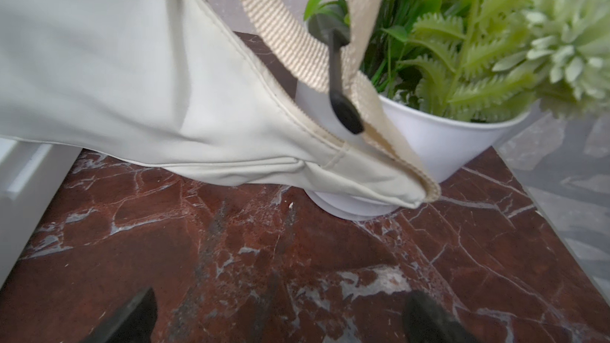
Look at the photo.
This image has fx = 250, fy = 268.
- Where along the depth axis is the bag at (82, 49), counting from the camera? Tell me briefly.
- Depth: 11.4 cm.
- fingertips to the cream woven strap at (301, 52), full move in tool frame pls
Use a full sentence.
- The gripper should go 0.7 cm right, 8.0 cm up and 2.7 cm forward.
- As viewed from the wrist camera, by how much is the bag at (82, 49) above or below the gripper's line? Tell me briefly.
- Approximately 7.8 cm up.
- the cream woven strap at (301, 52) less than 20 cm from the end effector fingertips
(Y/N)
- Y
